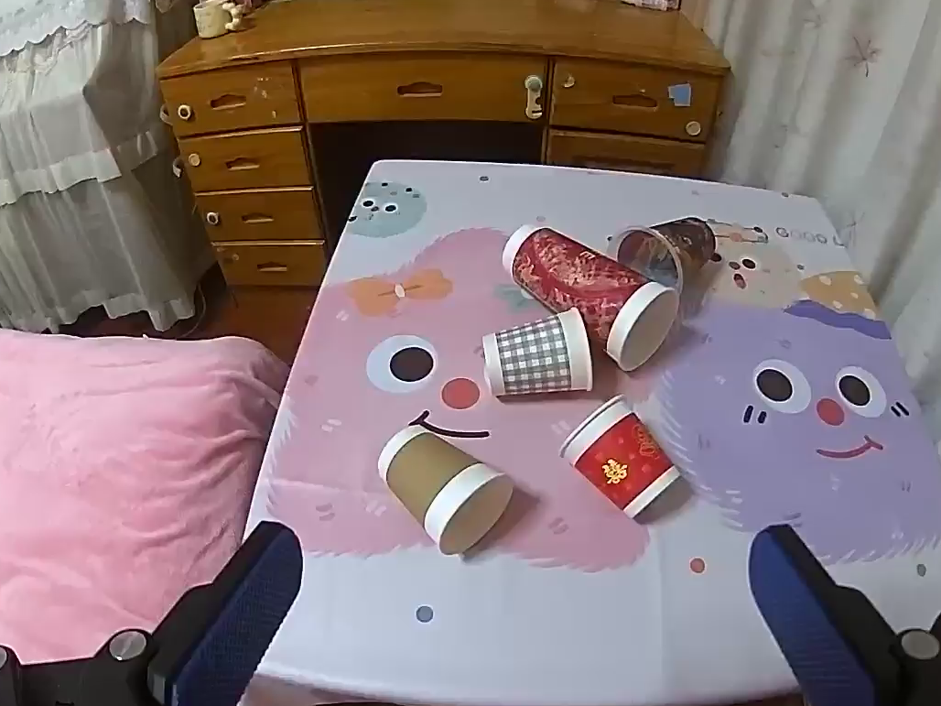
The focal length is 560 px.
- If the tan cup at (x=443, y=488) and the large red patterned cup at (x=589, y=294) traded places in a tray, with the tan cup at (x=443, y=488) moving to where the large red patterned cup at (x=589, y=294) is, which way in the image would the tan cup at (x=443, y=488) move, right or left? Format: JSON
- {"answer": "right"}
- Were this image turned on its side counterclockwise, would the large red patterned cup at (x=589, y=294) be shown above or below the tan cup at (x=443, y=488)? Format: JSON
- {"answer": "above"}
